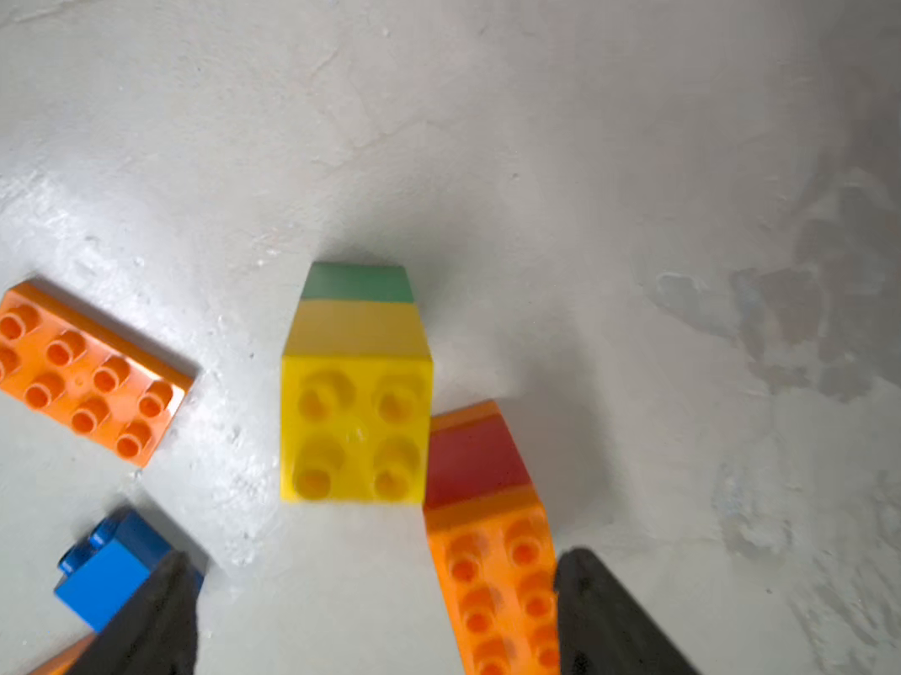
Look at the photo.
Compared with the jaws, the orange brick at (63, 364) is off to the left.
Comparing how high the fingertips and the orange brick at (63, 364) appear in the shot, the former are lower.
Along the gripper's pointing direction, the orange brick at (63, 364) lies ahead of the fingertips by 87 mm.
